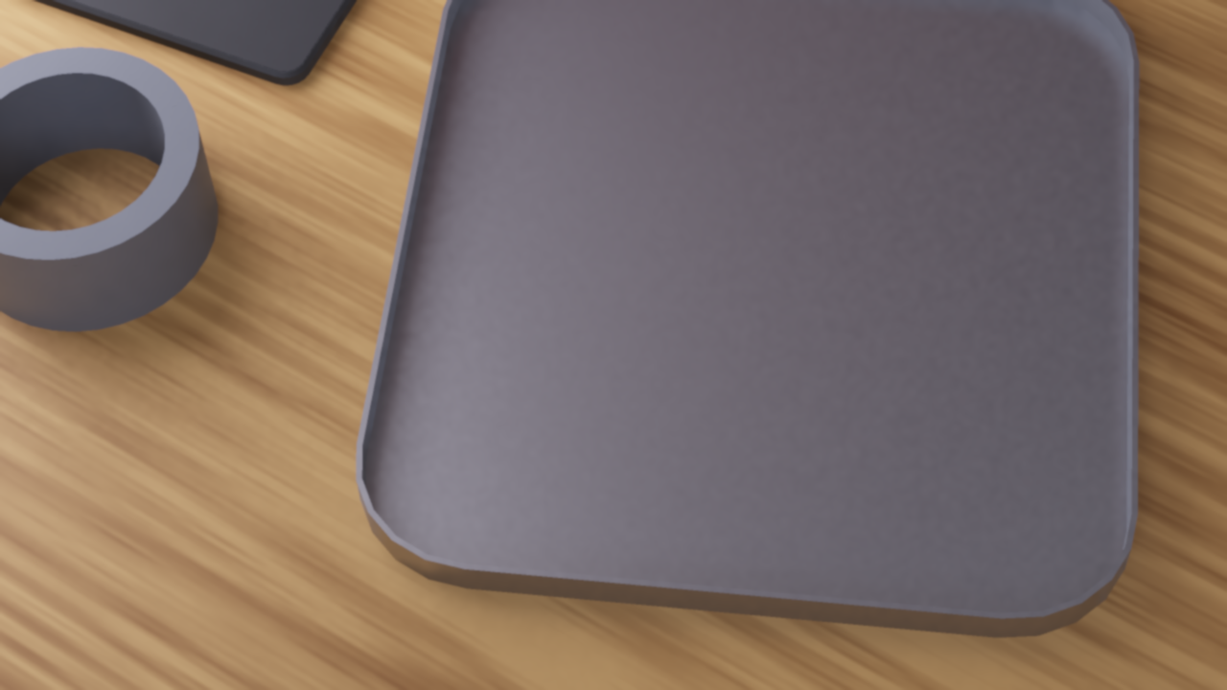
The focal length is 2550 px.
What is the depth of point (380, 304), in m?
0.985
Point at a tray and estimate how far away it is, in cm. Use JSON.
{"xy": [769, 310], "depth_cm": 97.6}
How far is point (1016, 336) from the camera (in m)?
0.967
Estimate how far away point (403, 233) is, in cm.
98.5
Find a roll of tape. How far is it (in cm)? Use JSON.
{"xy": [133, 241], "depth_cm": 94.8}
